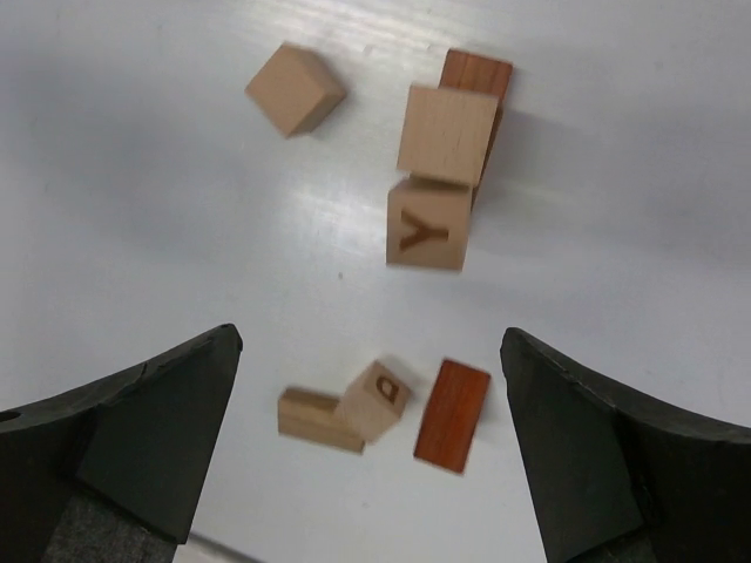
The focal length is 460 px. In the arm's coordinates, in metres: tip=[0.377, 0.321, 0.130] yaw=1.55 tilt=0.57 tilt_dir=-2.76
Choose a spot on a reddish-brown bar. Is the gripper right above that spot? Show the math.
Reddish-brown bar: at (454, 405)
Going straight down, the gripper lands at: (428, 242)
Offset right in the picture: about 0.021 m
Offset up in the picture: about -0.092 m
Picture right, in the arm's axes = (cos(yaw), sin(yaw)) = (cos(1.55), sin(1.55)) = (0.021, 1.000)
Picture up, in the arm's axes = (-sin(yaw), cos(yaw)) = (-1.000, 0.021)
Move = offset right * picture right + offset up * picture up = 0.021 * (0.021, 1.000) + (-0.092) * (-1.000, 0.021) = (0.092, 0.019) m
Target = tip + move = (0.377, 0.321) + (0.092, 0.019) = (0.469, 0.340) m
Distance to move = sqrt(0.092^2 + 0.019^2) = 0.094 m
Lined up (within 0.02 m)? 0.094 >= 0.02, so no
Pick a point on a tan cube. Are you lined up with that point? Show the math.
Tan cube: at (296, 88)
Going straight down, the gripper lands at: (428, 242)
Offset right in the picture: about -0.058 m
Offset up in the picture: about 0.078 m
Picture right, in the arm's axes = (cos(yaw), sin(yaw)) = (cos(1.55), sin(1.55)) = (0.021, 1.000)
Picture up, in the arm's axes = (-sin(yaw), cos(yaw)) = (-1.000, 0.021)
Move = offset right * picture right + offset up * picture up = -0.058 * (0.021, 1.000) + 0.078 * (-1.000, 0.021) = (-0.079, -0.056) m
Target = tip + move = (0.377, 0.321) + (-0.079, -0.056) = (0.298, 0.265) m
Distance to move = sqrt((-0.079)^2 + (-0.056)^2) = 0.097 m
Lined up (within 0.02 m)? 0.097 >= 0.02, so no
